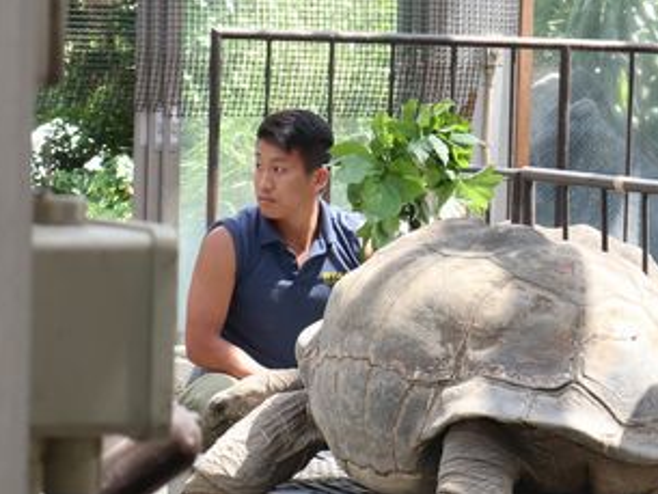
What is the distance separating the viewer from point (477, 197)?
7242 millimetres

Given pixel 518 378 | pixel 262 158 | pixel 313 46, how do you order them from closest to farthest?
pixel 518 378
pixel 262 158
pixel 313 46

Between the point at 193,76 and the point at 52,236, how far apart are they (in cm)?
928

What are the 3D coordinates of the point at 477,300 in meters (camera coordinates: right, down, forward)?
(0.38, 0.14, 5.86)

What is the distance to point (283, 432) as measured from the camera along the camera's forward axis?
6.44m

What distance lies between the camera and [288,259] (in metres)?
7.00

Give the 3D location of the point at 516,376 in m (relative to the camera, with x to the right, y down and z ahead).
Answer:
(0.46, 0.32, 5.70)

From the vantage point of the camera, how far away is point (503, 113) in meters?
11.1

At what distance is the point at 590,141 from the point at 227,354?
15.4ft

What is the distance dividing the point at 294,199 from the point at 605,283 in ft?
3.99

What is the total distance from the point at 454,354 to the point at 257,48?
4645mm

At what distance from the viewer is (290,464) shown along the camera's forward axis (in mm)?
6487

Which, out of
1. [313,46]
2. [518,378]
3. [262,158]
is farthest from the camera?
[313,46]

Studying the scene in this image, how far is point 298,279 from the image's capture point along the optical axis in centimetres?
702

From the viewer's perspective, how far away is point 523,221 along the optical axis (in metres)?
8.24

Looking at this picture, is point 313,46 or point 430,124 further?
point 313,46

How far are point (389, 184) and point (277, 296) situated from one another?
48 cm

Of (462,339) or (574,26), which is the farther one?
(574,26)

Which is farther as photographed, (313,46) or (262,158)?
(313,46)

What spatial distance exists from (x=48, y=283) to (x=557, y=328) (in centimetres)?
473

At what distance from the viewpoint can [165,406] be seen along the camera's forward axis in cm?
114

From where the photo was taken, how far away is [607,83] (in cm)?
1133

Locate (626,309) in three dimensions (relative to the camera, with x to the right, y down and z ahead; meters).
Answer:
(0.77, 0.16, 5.95)
